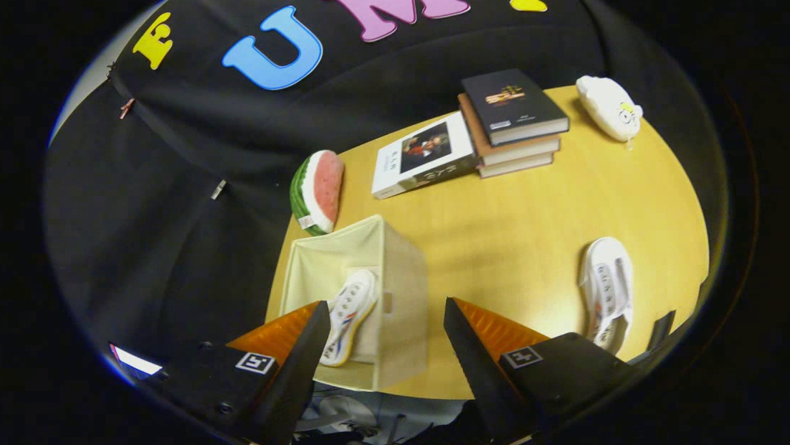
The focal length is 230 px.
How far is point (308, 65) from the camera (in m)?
0.573
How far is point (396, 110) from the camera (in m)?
0.751
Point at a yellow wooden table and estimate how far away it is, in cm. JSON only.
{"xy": [510, 230], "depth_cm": 39.0}
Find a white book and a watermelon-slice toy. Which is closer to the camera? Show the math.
White book: pixel (424, 155), depth ≈ 52.0 cm
Watermelon-slice toy: pixel (318, 191), depth ≈ 59.0 cm
Comparison: 52.0 < 59.0
Closer: white book
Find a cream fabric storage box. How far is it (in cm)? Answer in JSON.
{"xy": [391, 266], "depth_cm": 31.0}
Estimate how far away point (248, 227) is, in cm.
94.9
